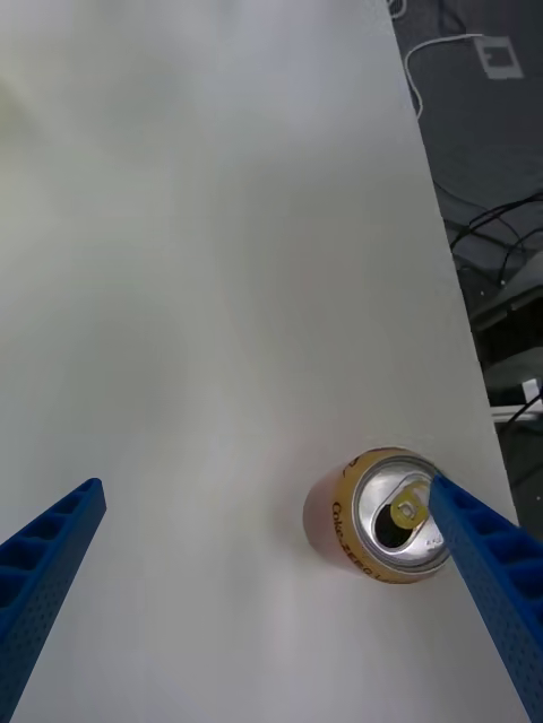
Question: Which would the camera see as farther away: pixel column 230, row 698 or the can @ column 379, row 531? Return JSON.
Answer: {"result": "pixel column 230, row 698"}

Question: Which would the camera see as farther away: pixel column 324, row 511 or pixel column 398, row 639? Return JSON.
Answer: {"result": "pixel column 398, row 639"}

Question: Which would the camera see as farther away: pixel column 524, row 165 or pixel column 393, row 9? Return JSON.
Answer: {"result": "pixel column 393, row 9"}

